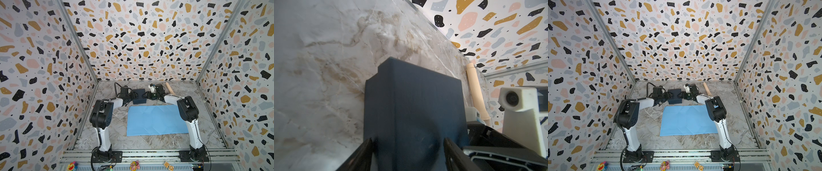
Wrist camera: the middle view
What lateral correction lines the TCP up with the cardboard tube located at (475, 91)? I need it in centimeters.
25.9 centimeters right, approximately.
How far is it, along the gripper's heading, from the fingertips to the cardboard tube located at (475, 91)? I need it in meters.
Approximately 0.261 meters.
